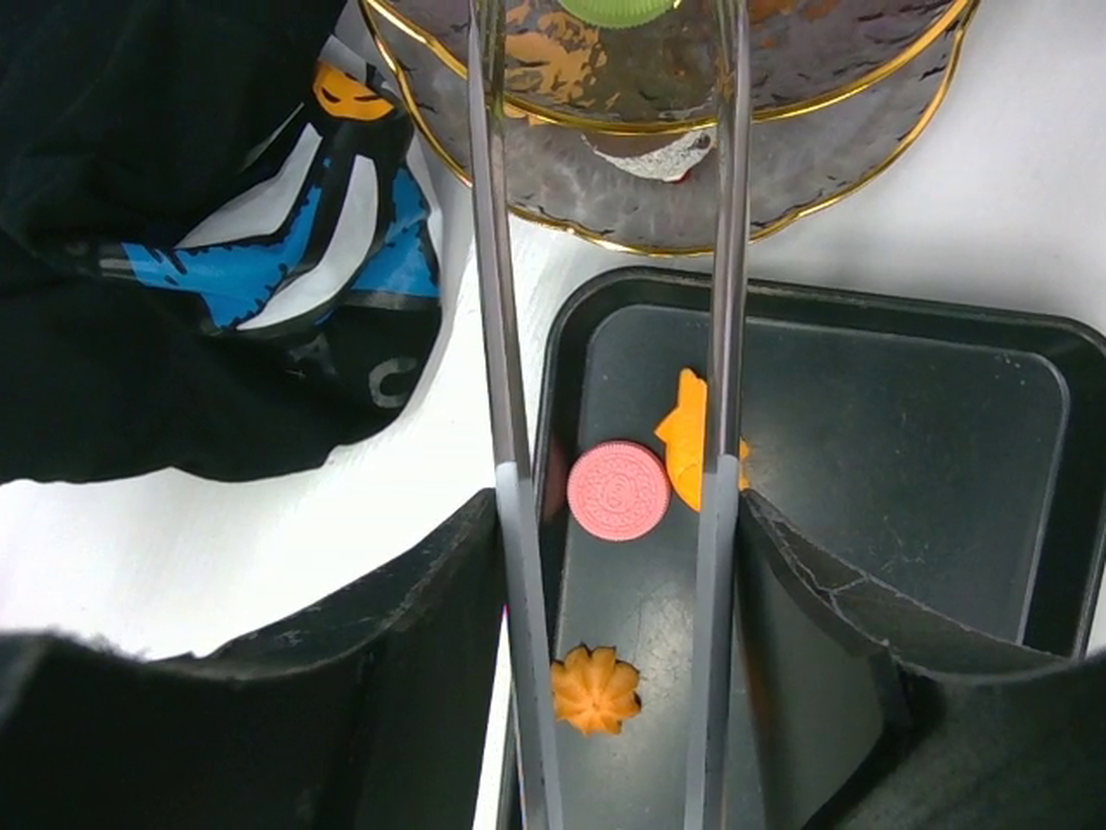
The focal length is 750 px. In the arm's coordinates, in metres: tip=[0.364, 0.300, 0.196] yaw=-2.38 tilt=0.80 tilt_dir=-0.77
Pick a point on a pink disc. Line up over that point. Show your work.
Pink disc: at (616, 479)
Spot straight below the gripper: (638, 420)
Offset right in the image ≈ -0.009 m
Offset up in the image ≈ -0.026 m
Image right, in the arm's axes = (cos(yaw), sin(yaw)) = (cos(-2.38), sin(-2.38)) = (-0.724, -0.690)
Image up, in the arm's axes = (-sin(yaw), cos(yaw)) = (0.690, -0.724)
Move = offset right × image right + offset up × image up = -0.009 × (-0.724, -0.690) + (-0.026) × (0.690, -0.724) = (-0.011, 0.025) m
Target = tip + move = (0.364, 0.300) + (-0.011, 0.025) = (0.353, 0.325) m
Length of the move = √((-0.011)² + 0.025²) = 0.027 m
Lined up before the move (within 0.02 m)? 0.027 ≥ 0.02, so no
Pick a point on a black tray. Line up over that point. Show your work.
Black tray: at (937, 415)
Spot straight below the gripper: (638, 420)
Offset right in the image ≈ 0.132 m
Offset up in the image ≈ 0.002 m
Image right, in the arm's axes = (cos(yaw), sin(yaw)) = (cos(-2.38), sin(-2.38)) = (-0.724, -0.690)
Image up, in the arm's axes = (-sin(yaw), cos(yaw)) = (0.690, -0.724)
Move = offset right × image right + offset up × image up = 0.132 × (-0.724, -0.690) + 0.002 × (0.690, -0.724) = (-0.094, -0.093) m
Target = tip + move = (0.364, 0.300) + (-0.094, -0.093) = (0.270, 0.207) m
Length of the move = √((-0.094)² + (-0.093)²) = 0.132 m
Lined up before the move (within 0.02 m)? 0.132 ≥ 0.02, so no
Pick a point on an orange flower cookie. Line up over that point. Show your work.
Orange flower cookie: at (595, 682)
Spot straight below the gripper: (638, 420)
Offset right in the image ≈ -0.018 m
Offset up in the image ≈ -0.121 m
Image right, in the arm's axes = (cos(yaw), sin(yaw)) = (cos(-2.38), sin(-2.38)) = (-0.724, -0.690)
Image up, in the arm's axes = (-sin(yaw), cos(yaw)) = (0.690, -0.724)
Move = offset right × image right + offset up × image up = -0.018 × (-0.724, -0.690) + (-0.121) × (0.690, -0.724) = (-0.070, 0.100) m
Target = tip + move = (0.364, 0.300) + (-0.070, 0.100) = (0.294, 0.400) m
Length of the move = √((-0.070)² + 0.100²) = 0.122 m
Lined up before the move (within 0.02 m)? 0.122 ≥ 0.02, so no
